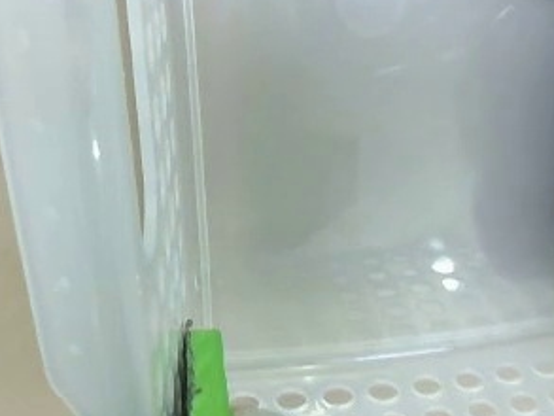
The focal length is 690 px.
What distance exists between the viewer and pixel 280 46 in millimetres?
161

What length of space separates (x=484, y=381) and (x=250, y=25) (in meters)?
0.126

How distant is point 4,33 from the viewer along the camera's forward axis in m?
0.061

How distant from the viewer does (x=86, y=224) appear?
0.074 meters

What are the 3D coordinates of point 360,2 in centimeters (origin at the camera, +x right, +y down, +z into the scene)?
(2.1, -4.8, 15.7)

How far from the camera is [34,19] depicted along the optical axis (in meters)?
0.061

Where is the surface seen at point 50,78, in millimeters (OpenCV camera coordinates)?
(-22, -13, 65)

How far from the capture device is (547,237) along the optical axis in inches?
7.81

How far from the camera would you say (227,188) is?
180mm

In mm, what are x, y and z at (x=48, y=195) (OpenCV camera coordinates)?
(-24, -1, 70)

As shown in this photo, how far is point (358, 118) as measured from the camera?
0.171 meters

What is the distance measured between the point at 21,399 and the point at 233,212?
0.094 meters

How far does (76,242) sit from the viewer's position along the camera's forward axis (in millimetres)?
74

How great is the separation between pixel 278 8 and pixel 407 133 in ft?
0.152

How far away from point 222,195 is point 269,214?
1.4 cm

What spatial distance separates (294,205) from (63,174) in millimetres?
116

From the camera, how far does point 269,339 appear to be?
0.205m

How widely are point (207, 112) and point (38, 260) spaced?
101 millimetres
